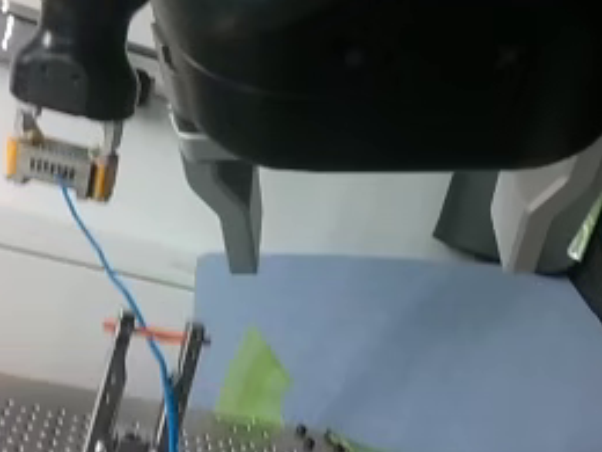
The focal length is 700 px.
depth reading for the two-pronged fixture at (116, 395) (cm) = 25.1
the surface at (309, 258) distance from lens (cm) = 115.0
the connector at (56, 165) depth estimate (cm) = 44.7
farther from lens, the surface at (392, 232) or the surface at (473, 339) = surface at (392, 232)
the surface at (84, 309) distance from lens (cm) = 107.2
